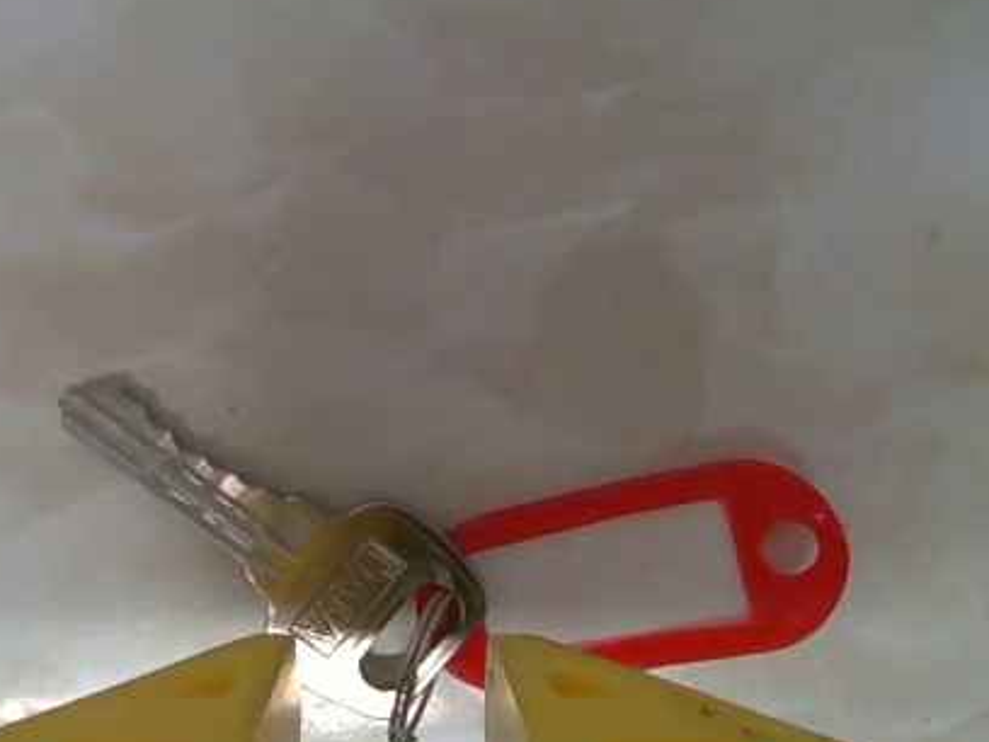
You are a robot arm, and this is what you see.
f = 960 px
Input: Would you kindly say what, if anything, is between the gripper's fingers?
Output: A metal ring and part of the key's head are between the gripper's fingertips, though it isn't clear whether they are being gripped.
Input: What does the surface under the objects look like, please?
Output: A pale, glossy, marble-look surface
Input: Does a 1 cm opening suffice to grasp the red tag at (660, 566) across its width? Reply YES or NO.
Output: NO
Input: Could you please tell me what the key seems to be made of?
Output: The key seems to be made of metal.
